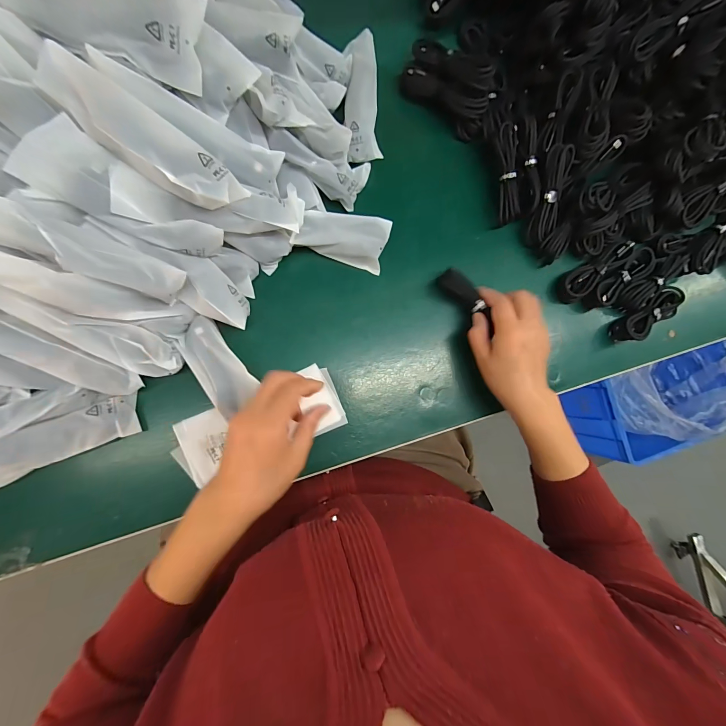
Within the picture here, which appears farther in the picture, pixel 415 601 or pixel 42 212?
pixel 42 212

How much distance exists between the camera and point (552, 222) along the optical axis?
1.314 feet

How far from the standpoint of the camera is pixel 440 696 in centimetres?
15.2

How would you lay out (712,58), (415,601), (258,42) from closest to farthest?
(415,601) → (258,42) → (712,58)

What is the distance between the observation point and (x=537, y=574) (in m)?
0.206

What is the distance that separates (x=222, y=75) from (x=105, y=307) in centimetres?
23.5

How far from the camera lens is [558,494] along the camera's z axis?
0.355m

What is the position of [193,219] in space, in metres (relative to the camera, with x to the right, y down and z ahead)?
(-0.155, -0.131, 0.290)

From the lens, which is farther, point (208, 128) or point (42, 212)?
point (208, 128)

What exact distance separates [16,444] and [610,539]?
1.883ft

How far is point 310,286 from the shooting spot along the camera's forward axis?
1.232 ft

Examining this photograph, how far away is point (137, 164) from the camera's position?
0.864 ft

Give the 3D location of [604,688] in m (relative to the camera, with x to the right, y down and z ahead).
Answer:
(0.120, 0.161, 0.158)

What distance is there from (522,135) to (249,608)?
1.786 feet

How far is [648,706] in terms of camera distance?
0.153m

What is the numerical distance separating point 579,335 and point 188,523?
0.494m

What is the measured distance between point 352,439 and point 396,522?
13.6 cm

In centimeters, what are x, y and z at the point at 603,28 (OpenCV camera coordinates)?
(27.9, -38.8, 36.9)

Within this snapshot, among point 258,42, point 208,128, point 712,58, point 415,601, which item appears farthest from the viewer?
point 712,58

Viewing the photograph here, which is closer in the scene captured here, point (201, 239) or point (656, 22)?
point (201, 239)

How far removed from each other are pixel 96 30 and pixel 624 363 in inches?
25.27

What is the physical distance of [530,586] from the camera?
0.197 m

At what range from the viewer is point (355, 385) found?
0.368 meters
